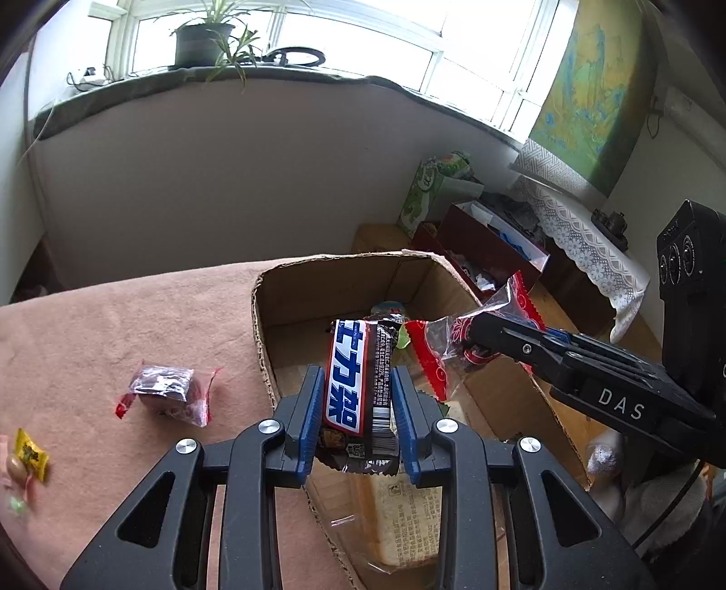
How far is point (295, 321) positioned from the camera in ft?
0.761

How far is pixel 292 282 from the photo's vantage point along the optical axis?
0.204 metres

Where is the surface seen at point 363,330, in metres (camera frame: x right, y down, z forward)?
(0.003, 0.013, 0.127)

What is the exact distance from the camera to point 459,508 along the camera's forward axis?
4.7 cm

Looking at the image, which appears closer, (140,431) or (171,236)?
(140,431)

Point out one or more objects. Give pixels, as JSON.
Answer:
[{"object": "open cardboard box", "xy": [268, 358]}]

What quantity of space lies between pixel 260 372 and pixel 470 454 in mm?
173

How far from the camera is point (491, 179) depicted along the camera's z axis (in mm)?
914

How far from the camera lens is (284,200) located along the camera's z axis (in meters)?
0.680

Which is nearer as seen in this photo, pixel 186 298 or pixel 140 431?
pixel 140 431

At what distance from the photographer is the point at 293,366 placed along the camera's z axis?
20.7cm

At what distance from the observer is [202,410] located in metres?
0.143

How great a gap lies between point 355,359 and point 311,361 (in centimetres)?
10.4

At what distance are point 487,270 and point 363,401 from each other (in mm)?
701

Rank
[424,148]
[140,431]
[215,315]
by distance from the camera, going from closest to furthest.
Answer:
[140,431] < [215,315] < [424,148]

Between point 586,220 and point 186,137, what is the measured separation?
135.9 centimetres

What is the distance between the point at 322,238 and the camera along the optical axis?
840mm

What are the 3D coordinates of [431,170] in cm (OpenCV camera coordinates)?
(21.3, -38.1, 72.7)
